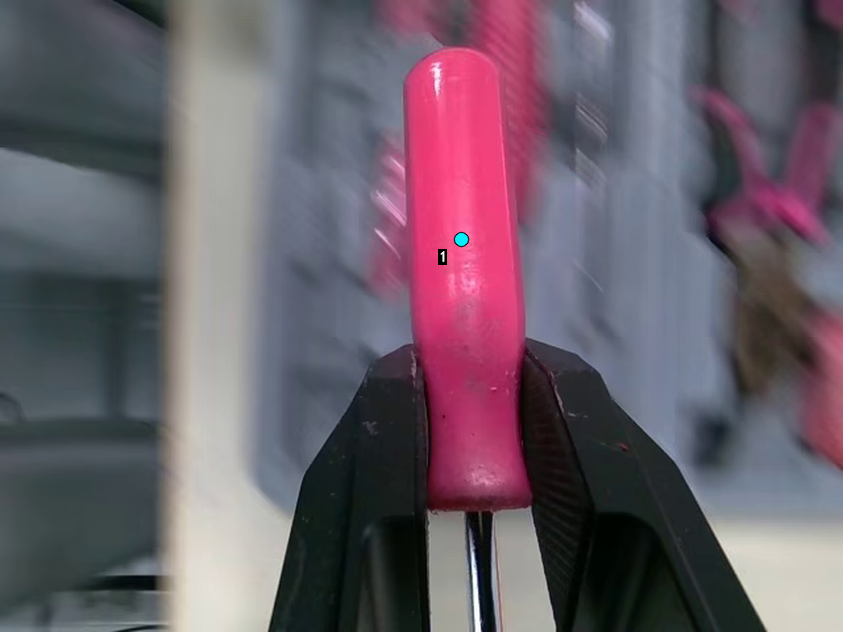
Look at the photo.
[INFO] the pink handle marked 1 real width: 0.019 m
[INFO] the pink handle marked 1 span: 0.082 m
